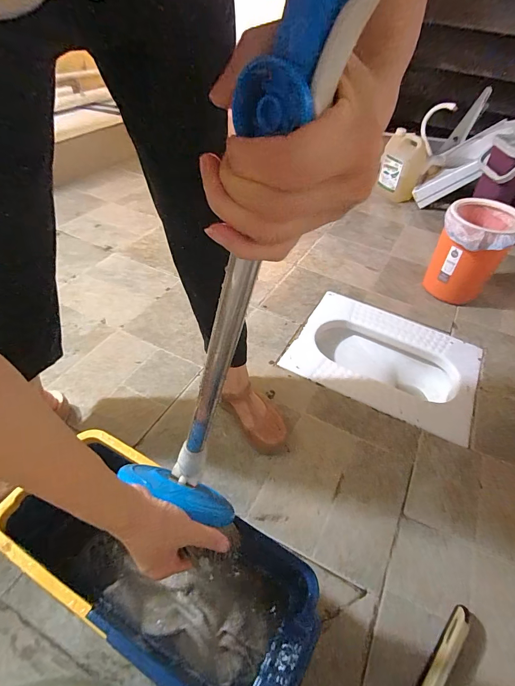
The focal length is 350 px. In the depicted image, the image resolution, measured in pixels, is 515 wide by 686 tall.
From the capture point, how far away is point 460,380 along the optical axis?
95.2 centimetres

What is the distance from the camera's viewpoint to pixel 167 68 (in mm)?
526

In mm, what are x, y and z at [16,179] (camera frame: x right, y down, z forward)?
(-360, -241, 568)

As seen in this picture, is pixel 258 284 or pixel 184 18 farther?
pixel 258 284

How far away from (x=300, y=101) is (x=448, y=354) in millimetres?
1033

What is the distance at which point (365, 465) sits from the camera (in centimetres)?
76.1

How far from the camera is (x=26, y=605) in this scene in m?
0.573

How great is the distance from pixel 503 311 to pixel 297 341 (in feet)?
2.396

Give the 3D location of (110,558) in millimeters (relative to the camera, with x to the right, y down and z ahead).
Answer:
(-241, 361, 567)

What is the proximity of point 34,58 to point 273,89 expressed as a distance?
20.98 inches

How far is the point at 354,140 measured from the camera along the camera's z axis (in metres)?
0.166

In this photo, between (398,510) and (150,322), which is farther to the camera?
(150,322)

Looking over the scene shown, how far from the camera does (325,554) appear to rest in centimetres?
63.4

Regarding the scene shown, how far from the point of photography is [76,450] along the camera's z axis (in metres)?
0.328

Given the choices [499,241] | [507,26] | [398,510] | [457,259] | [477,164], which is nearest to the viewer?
[398,510]

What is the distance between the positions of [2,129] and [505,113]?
220.5cm

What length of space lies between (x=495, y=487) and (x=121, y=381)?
3.079 feet

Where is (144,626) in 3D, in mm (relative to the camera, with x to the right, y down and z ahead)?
(-169, 434, 508)

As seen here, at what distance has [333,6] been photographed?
14.5 centimetres

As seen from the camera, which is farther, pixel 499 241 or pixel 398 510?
pixel 499 241

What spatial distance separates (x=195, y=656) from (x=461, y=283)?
121.9cm

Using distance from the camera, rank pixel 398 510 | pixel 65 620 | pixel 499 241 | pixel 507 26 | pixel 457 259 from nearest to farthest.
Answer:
pixel 65 620, pixel 398 510, pixel 499 241, pixel 457 259, pixel 507 26

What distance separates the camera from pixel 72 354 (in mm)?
975
